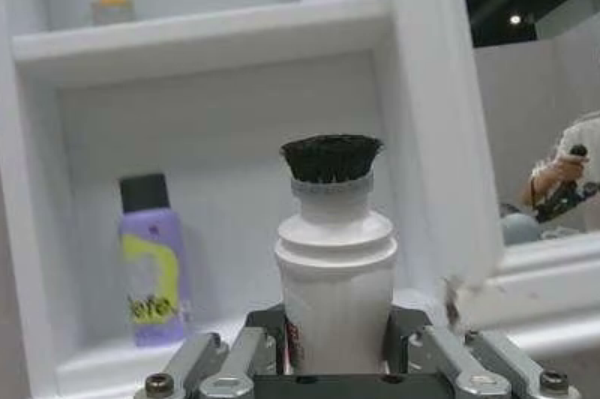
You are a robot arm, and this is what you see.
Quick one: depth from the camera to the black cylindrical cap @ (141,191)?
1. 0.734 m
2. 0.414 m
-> 2
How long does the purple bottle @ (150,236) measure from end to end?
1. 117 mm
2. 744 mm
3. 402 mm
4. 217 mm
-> 1
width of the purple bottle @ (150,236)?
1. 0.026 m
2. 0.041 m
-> 2
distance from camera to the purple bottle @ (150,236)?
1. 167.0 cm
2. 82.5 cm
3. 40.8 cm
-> 3
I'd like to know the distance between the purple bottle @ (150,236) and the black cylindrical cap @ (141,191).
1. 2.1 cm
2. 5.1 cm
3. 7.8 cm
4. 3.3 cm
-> 4
